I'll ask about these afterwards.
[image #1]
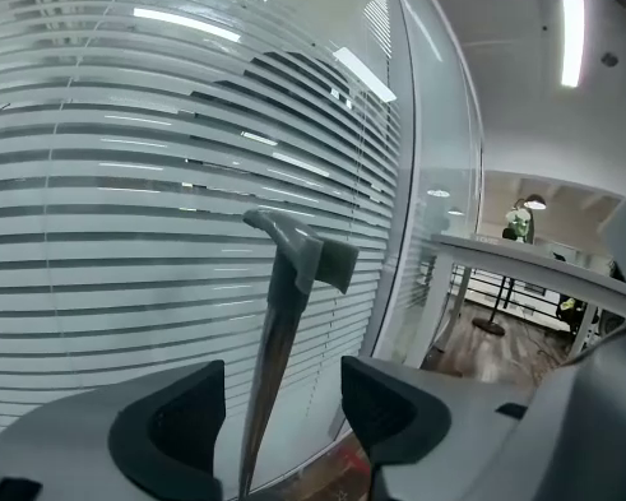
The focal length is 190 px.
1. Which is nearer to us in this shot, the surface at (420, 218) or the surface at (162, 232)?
surface at (162, 232)
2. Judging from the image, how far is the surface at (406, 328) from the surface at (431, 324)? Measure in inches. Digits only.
3.8
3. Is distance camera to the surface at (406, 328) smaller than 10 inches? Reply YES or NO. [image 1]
NO
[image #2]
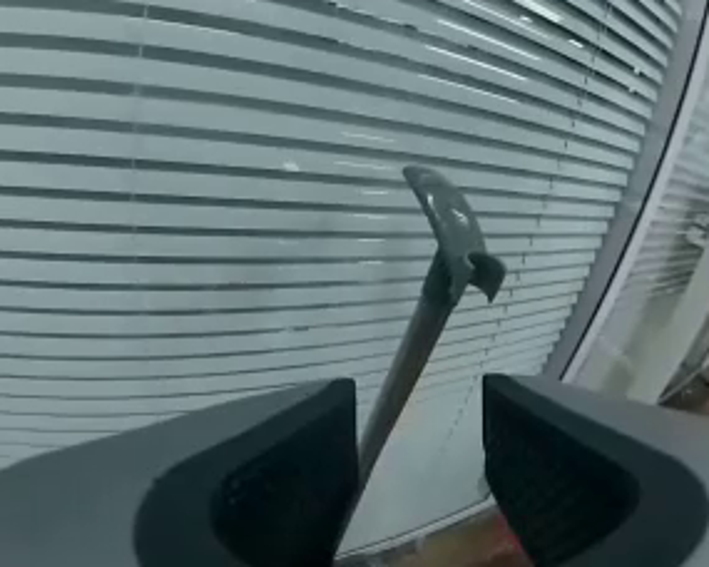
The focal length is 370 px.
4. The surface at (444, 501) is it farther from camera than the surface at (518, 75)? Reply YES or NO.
YES
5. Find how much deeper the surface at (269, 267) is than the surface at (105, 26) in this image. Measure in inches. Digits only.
4.8
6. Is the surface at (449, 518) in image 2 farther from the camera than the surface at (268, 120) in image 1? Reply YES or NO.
YES
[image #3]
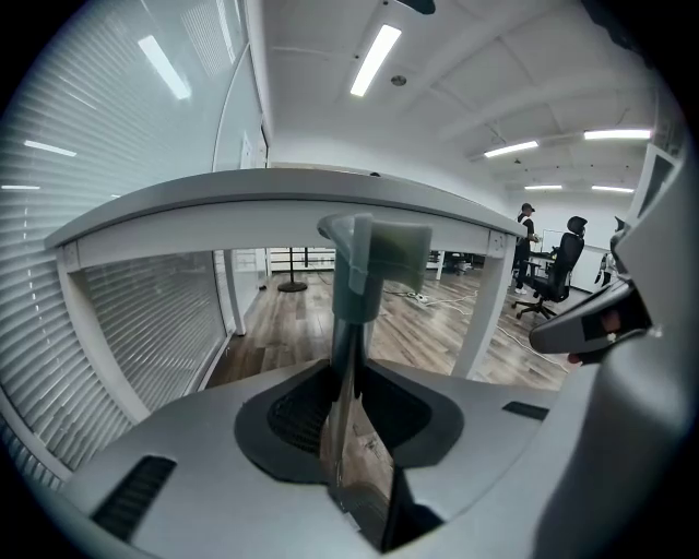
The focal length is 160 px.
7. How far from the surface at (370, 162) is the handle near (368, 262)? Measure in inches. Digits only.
142.5
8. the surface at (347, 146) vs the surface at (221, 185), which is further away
surface at (347, 146)
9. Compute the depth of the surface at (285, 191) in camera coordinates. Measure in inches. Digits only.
4.9
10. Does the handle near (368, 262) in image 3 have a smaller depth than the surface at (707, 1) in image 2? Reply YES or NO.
YES
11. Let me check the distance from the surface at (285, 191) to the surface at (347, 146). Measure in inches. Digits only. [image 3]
137.3
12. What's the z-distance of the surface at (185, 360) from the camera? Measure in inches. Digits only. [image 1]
6.4
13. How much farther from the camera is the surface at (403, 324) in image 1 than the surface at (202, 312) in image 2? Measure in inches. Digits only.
11.5
